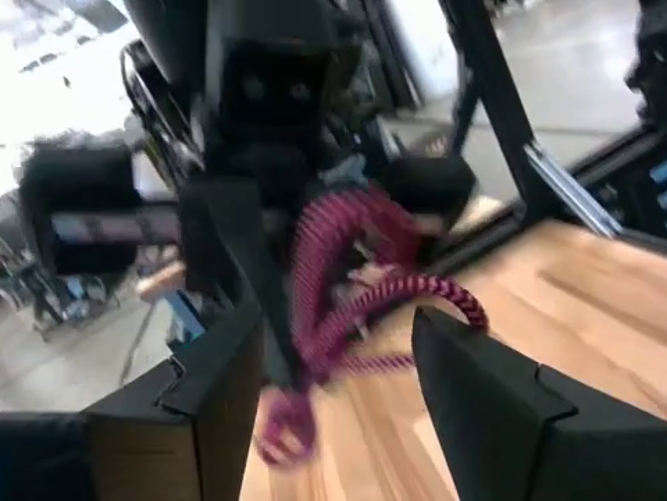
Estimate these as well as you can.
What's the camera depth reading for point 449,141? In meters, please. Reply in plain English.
It's 0.607 meters away.
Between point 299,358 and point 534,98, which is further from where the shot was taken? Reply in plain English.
Point 534,98 is more distant.
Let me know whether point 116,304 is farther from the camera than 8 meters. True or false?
false
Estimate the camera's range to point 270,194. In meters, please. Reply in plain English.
I'd estimate 0.196 meters.
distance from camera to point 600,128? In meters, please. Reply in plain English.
I'd estimate 2.732 meters.
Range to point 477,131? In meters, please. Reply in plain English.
I'd say 0.609 meters.
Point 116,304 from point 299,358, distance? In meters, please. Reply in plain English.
Approximately 5.253 meters.
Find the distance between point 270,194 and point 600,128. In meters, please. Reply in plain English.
Around 3.074 meters, point to point.
